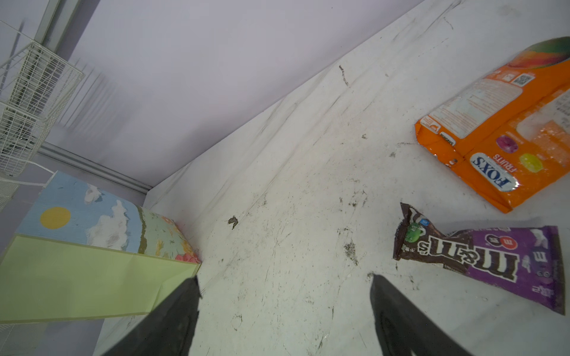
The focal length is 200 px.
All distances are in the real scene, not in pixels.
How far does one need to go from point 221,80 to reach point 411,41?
413mm

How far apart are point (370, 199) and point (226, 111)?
457mm

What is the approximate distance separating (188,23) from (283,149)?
308mm

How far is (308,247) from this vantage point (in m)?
0.304

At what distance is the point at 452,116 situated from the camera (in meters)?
0.236

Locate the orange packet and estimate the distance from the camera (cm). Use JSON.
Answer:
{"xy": [499, 138], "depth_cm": 20.0}

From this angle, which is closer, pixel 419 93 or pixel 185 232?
pixel 419 93

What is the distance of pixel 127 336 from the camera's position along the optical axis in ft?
0.205

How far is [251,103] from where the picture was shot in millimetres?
560

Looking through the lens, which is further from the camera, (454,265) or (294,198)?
(294,198)

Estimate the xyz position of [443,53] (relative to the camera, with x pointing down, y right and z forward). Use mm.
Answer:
(-170, 250, 308)

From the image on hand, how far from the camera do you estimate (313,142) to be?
39.0cm

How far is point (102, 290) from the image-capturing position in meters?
0.331

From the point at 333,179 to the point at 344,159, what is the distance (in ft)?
0.122

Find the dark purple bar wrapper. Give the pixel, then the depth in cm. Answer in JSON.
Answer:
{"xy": [493, 259], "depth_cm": 17.2}

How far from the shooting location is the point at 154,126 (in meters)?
0.607

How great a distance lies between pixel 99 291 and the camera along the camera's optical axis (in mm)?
327

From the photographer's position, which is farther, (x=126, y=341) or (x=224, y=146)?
(x=224, y=146)

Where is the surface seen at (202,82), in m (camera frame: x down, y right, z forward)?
(-0.211, -0.202, 0.508)
